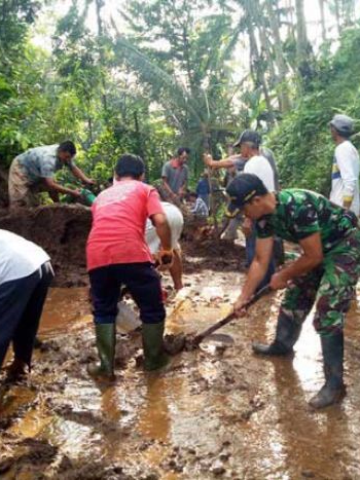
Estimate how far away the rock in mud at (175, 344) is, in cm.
426.2
